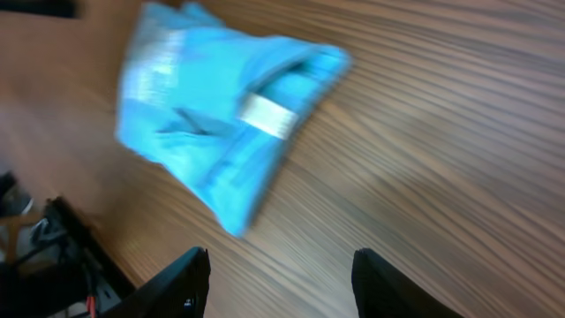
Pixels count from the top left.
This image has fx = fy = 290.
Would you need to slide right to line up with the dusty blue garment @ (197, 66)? Nope
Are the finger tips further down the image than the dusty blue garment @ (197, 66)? Yep.
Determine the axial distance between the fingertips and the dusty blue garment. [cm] Roughly 22.4 centimeters.
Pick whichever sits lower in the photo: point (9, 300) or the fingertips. Point (9, 300).
